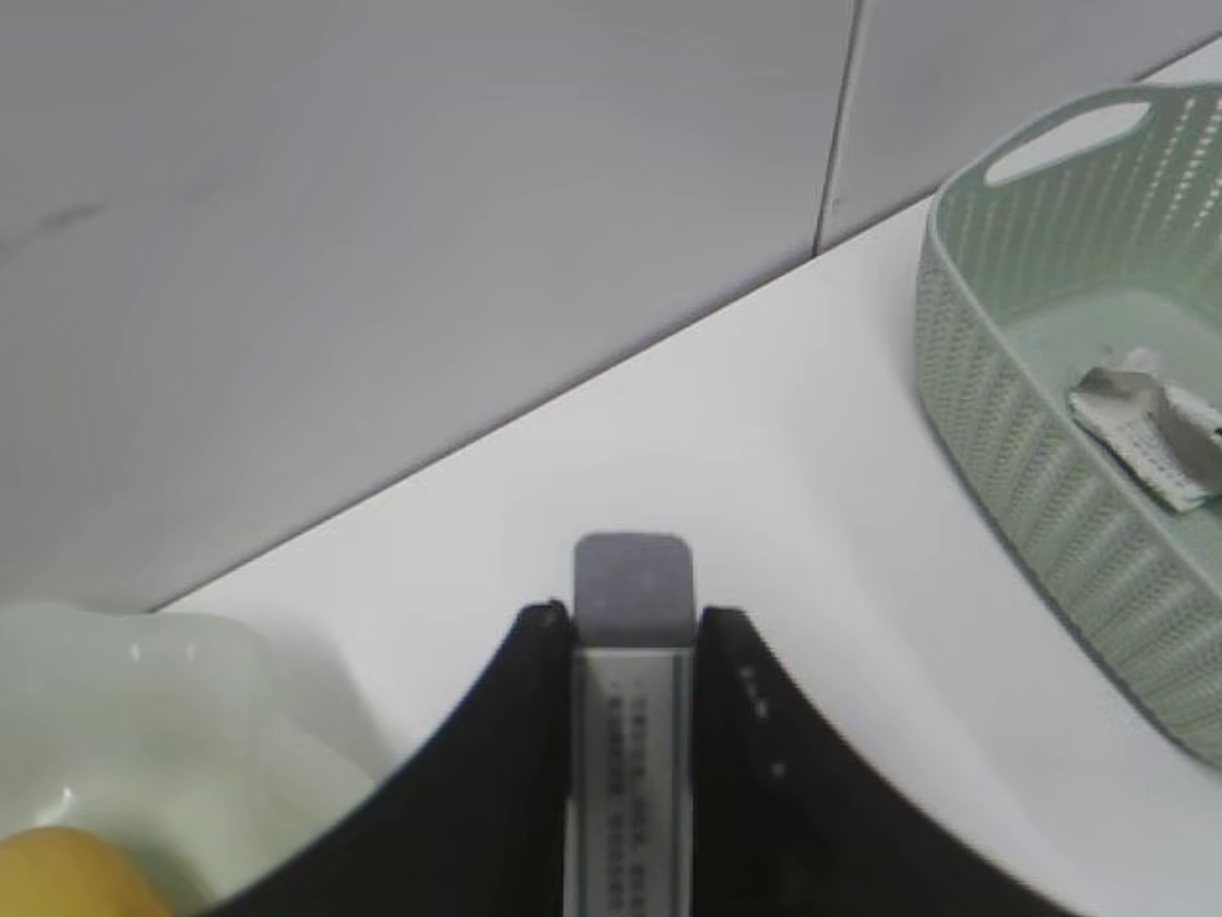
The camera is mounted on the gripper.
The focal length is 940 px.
From the gripper camera's point of view, where exactly is the grey eraser? Please answer with x, y, z in inches using the axes x right, y down, z forward.
=> (0.1, 0.9, 4.5)
